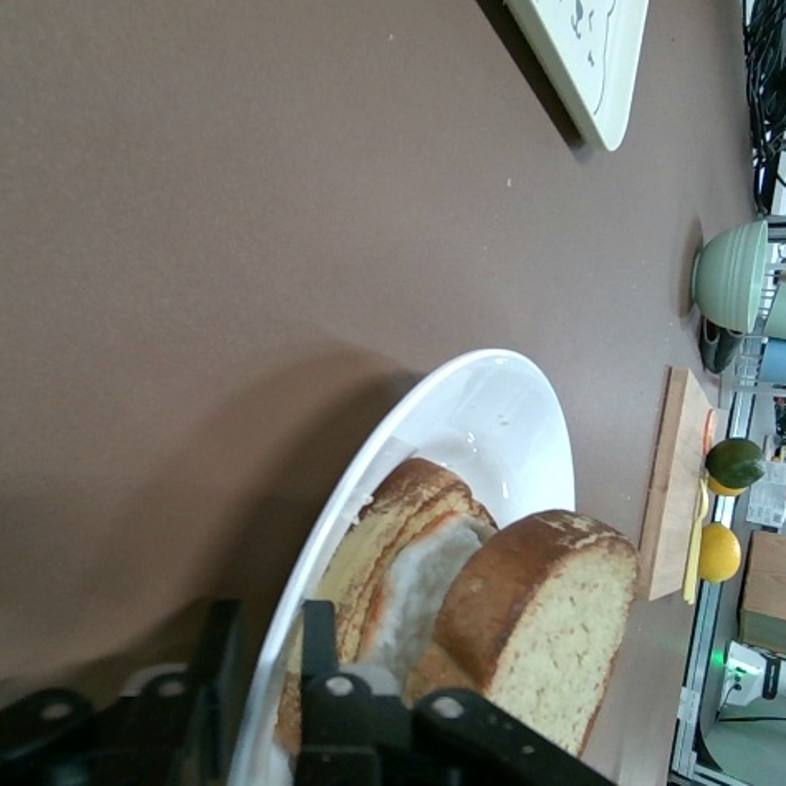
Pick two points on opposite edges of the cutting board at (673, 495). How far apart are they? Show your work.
Physical size ~ 23.5 cm
Opposite edges: (657, 596), (694, 376)
Size in the image = sqrt((694 - 657)**2 + (596 - 376)**2) = 223 px
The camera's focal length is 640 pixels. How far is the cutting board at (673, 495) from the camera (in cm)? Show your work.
Depth = focal length * physical size / size in the image = 640 * 23.5 / 223 = 67.4 cm
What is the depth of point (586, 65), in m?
0.328
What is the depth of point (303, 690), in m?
0.119
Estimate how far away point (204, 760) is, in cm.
12.3
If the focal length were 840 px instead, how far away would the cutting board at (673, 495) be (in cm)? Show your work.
Depth = focal length * physical size / size in the image = 840 * 23.5 / 223 = 88.5 cm
